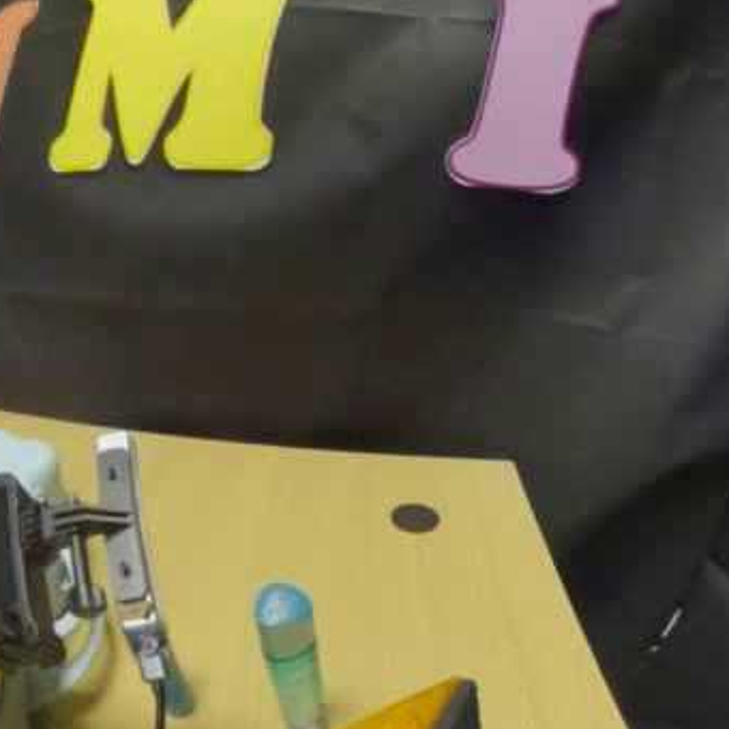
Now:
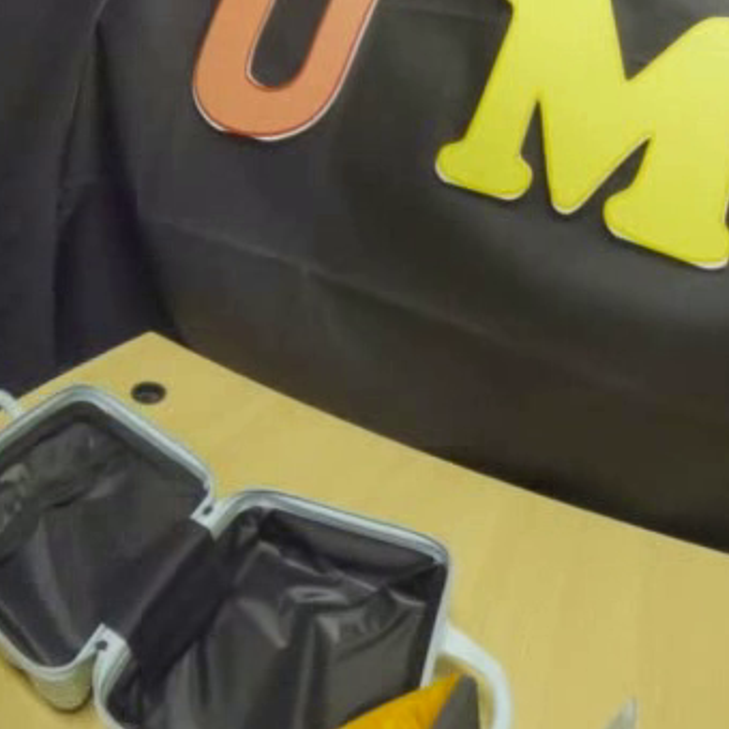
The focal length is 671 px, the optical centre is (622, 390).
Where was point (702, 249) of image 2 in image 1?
[246, 154]
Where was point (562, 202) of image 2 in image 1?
[134, 154]
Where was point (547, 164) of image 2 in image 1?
[120, 125]
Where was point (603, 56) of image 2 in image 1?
[154, 16]
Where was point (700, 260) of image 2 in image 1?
[246, 164]
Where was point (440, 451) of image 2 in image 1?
[102, 416]
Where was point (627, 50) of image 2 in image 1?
[172, 3]
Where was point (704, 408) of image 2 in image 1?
[301, 307]
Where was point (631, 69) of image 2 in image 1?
[175, 18]
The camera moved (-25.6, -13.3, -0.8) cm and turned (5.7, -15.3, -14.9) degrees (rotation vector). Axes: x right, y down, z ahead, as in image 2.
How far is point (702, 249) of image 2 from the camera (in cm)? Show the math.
In image 1: (246, 154)
Lens distortion: too large to triangulate
Depth: about 78.3 cm
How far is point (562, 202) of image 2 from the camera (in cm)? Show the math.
In image 1: (134, 154)
Lens distortion: too large to triangulate
Depth: about 77.8 cm
